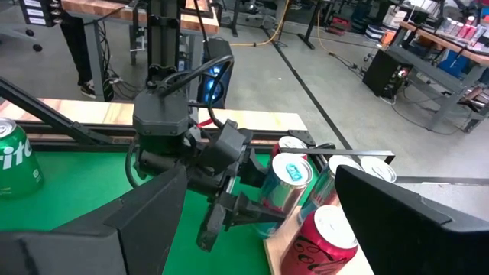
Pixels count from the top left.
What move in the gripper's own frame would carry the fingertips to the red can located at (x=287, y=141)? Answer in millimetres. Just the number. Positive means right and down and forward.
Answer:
(71, 117, 333)
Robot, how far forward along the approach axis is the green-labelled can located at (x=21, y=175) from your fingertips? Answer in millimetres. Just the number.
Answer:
237
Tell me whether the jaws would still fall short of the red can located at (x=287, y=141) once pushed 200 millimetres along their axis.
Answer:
yes
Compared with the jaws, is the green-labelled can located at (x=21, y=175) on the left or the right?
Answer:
left
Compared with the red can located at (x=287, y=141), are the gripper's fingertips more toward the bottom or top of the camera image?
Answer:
bottom
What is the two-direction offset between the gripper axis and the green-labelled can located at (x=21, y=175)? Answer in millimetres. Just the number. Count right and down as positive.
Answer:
(-353, 135)
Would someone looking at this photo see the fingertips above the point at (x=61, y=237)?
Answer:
yes
